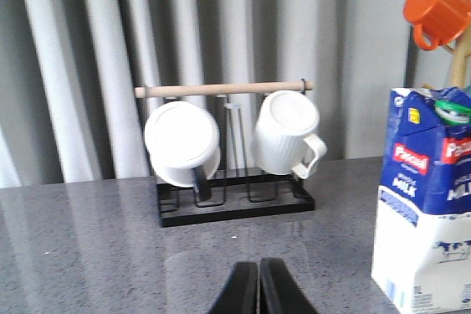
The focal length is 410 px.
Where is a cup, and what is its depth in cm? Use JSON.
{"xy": [289, 117], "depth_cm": 51.6}
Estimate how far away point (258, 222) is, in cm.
55.6
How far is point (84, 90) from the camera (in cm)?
66.8
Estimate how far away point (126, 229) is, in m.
0.543
